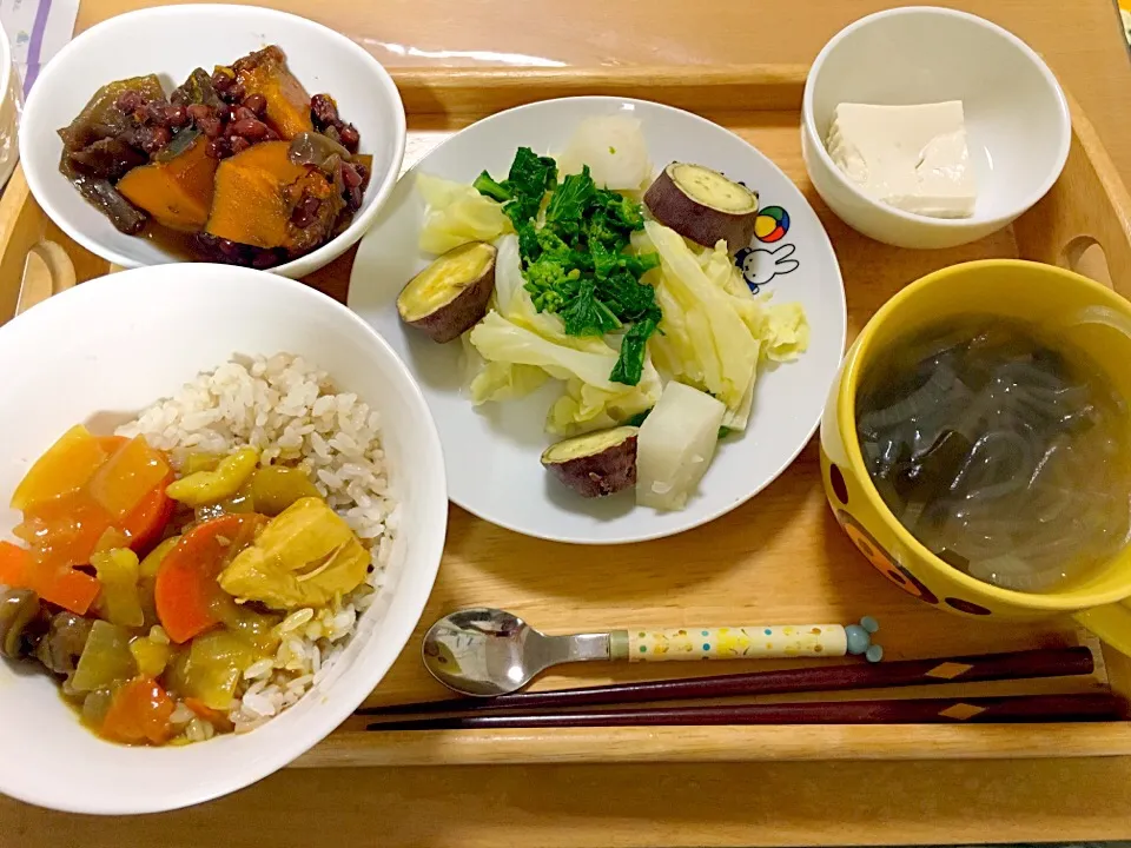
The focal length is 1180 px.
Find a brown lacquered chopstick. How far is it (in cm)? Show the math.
Location: (808, 713)
Endpoints: (372, 724), (1120, 707)
Apparent size = sqrt((1120 - 372)^2 + (724 - 707)^2) = 748 px
Physical size: about 21.8 cm
Depth = focal length * physical size / apparent size = 1180 * 21.8 / 748 = 34.4 cm
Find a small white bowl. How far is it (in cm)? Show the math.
Location: (172, 65)
Endpoints: (24, 121), (398, 93)
Apparent size = sqrt((398 - 24)^2 + (121 - 93)^2) = 375 px
Physical size: about 13.2 cm
Depth = focal length * physical size / apparent size = 1180 * 13.2 / 375 = 41.5 cm
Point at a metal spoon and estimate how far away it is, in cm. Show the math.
Location: (530, 650)
Endpoints: (424, 654), (870, 640)
Apparent size = sqrt((870 - 424)^2 + (654 - 640)^2) = 446 px
Physical size: about 13.3 cm
Depth = focal length * physical size / apparent size = 1180 * 13.3 / 446 = 35.2 cm
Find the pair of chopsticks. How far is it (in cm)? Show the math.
Location: (778, 711)
Endpoints: (359, 711), (1119, 700)
Apparent size = sqrt((1119 - 359)^2 + (711 - 700)^2) = 760 px
Physical size: about 22.4 cm
Depth = focal length * physical size / apparent size = 1180 * 22.4 / 760 = 34.8 cm
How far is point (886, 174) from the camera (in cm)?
40.2
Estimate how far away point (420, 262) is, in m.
0.410
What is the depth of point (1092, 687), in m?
0.354
